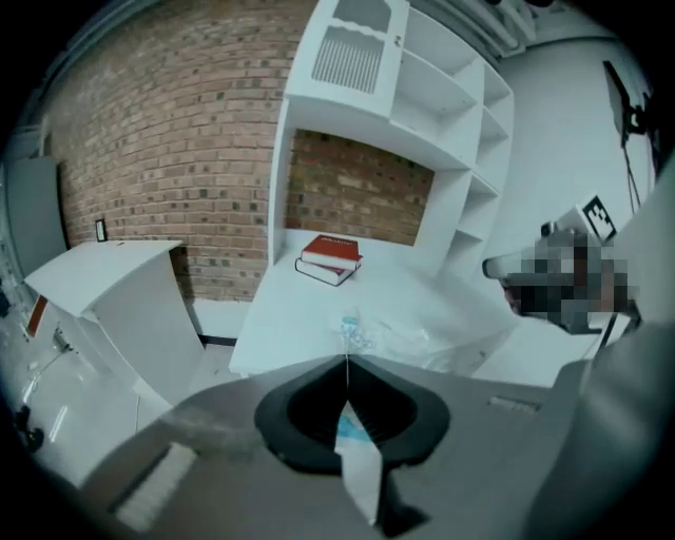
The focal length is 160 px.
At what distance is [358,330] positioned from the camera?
1.057 ft

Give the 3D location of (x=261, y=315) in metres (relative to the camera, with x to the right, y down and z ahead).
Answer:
(-0.169, 0.090, 0.305)

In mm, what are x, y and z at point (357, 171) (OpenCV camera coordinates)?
(69, -476, 673)

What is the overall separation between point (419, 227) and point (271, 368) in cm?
97.2

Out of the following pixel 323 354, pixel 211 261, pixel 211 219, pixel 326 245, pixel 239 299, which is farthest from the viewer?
pixel 239 299

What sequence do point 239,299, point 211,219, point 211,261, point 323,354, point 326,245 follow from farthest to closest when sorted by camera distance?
1. point 239,299
2. point 211,261
3. point 211,219
4. point 326,245
5. point 323,354

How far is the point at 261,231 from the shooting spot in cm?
70.8

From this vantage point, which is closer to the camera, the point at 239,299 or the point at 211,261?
the point at 211,261

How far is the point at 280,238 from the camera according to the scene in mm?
598

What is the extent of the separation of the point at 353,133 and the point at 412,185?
0.43 metres

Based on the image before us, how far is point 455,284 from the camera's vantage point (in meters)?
0.67

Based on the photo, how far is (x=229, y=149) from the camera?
50.1 centimetres

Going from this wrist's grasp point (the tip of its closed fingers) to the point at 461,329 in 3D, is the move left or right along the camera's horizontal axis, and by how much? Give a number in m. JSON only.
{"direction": "right", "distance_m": 0.329}

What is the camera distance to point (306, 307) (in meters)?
0.36

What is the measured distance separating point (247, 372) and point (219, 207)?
2.446ft

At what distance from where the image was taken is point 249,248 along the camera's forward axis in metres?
0.73

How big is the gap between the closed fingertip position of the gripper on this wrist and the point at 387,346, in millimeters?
225

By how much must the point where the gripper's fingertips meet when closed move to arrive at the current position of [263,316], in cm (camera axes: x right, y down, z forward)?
(-17.1, 3.8, 19.3)

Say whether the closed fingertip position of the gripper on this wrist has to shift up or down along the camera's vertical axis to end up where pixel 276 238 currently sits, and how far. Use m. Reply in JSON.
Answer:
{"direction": "up", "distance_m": 0.172}

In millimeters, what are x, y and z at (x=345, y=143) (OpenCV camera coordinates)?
(14, -579, 601)

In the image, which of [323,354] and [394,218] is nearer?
[323,354]

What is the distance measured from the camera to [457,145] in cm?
49.3

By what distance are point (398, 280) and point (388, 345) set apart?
33.2 centimetres

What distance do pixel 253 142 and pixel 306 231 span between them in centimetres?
46.6

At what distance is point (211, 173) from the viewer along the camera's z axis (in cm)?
52.5

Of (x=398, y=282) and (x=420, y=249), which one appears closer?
(x=398, y=282)

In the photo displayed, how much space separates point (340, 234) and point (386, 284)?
15.21 inches
